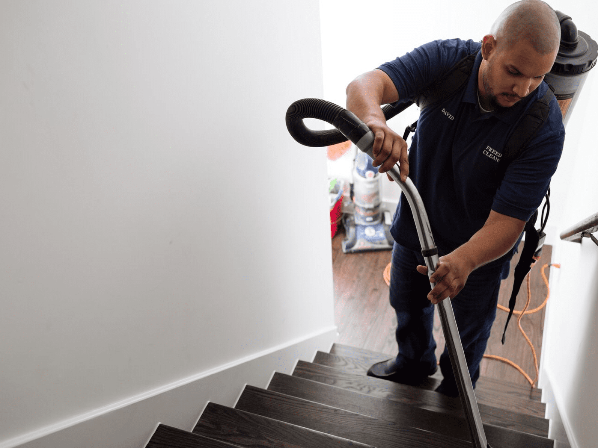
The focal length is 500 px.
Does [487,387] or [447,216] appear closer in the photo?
[447,216]

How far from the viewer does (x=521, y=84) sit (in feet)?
3.90

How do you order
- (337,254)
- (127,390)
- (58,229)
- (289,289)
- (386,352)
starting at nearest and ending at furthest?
1. (58,229)
2. (127,390)
3. (289,289)
4. (386,352)
5. (337,254)

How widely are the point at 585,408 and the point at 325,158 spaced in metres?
1.26

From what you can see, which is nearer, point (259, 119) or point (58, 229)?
point (58, 229)

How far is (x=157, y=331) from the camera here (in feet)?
4.85

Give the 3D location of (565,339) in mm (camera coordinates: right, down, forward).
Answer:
(1007, 437, 1871)

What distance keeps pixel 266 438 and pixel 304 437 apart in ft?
0.38

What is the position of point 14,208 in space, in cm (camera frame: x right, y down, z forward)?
(-58, -3, 101)

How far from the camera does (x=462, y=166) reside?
1.41 m

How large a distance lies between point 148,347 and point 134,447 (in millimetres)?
304

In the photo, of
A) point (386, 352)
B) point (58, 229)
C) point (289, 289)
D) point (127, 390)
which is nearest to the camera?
point (58, 229)

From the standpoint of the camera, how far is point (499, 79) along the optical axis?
1.22m

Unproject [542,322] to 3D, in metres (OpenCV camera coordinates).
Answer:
(1.44, 0.58, 2.93)

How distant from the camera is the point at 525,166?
1.28m

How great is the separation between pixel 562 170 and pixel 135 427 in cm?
290

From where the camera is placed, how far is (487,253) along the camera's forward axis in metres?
1.24

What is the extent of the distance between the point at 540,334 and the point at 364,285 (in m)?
1.09

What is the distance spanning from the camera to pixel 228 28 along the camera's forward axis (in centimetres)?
137

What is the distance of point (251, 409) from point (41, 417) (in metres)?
0.77

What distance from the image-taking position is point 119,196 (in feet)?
4.01

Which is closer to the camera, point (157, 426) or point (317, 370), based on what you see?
point (157, 426)

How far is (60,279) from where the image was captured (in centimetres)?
115
